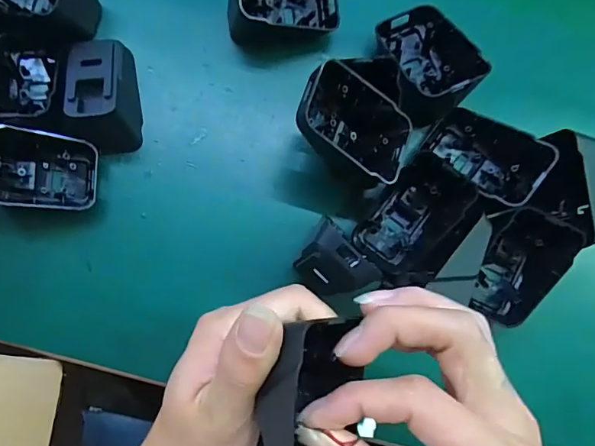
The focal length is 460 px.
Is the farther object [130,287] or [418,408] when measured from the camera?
[130,287]

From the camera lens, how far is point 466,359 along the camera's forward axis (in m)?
0.179

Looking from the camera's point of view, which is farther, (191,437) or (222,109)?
(222,109)

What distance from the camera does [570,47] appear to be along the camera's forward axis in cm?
35.8

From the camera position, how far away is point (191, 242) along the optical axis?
298 mm

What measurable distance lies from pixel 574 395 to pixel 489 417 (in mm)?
176

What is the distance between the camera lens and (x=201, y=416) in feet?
0.599

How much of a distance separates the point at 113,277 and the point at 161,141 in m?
0.094

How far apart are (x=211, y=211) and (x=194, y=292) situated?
55 mm

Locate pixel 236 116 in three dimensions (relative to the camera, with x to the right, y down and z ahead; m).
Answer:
(-0.041, -0.068, 0.306)

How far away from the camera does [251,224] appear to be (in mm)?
305

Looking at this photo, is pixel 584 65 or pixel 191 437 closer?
pixel 191 437

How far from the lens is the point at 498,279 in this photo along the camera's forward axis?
31.4 cm

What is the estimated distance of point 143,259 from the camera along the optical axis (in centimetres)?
29.3

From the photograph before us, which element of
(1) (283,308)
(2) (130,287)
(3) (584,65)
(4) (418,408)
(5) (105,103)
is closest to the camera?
(4) (418,408)

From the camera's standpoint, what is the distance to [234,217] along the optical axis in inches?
11.93

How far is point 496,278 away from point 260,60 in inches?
8.33

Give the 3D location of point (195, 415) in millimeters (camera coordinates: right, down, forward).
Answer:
(-43, 81, 184)

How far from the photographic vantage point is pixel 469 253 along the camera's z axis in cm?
27.2

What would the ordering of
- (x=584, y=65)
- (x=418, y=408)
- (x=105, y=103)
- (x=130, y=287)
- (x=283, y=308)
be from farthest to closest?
(x=584, y=65), (x=130, y=287), (x=105, y=103), (x=283, y=308), (x=418, y=408)

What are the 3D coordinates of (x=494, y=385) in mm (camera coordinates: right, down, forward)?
(74, 63, 180)

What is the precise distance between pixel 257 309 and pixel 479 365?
8.8 cm

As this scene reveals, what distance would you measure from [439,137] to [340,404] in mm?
204
